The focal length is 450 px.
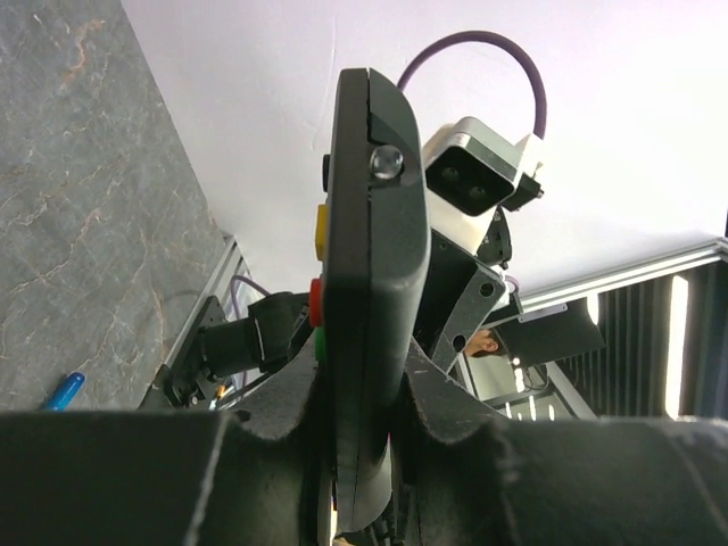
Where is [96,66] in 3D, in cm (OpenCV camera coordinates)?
(-30.0, -22.6, 48.1)

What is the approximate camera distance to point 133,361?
403 mm

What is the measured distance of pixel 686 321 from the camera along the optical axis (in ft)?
9.297

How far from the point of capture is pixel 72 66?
435 mm

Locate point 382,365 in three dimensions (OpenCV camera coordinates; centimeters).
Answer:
(0.2, 1.4, 6.9)

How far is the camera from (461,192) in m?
0.246

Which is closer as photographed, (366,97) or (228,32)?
(366,97)

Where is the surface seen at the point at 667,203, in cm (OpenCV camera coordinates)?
(56.9, -13.7, 84.9)

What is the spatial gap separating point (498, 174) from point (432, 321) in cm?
8.3

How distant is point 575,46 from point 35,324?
31.53 inches

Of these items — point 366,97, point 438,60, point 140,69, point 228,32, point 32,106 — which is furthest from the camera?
point 438,60

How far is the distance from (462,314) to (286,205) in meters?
0.591

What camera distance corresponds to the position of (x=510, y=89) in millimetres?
737

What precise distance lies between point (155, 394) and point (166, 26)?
523mm

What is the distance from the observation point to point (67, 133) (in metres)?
0.397

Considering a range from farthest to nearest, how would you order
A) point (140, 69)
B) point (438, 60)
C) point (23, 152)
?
point (438, 60) > point (140, 69) > point (23, 152)

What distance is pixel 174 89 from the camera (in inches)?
26.25

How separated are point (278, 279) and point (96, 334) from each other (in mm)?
482

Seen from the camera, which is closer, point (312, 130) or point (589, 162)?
point (312, 130)

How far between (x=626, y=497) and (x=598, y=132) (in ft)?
2.886

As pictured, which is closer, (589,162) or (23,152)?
(23,152)

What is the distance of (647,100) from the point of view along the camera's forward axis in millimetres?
759

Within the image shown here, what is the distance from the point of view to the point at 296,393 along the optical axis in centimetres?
8.0
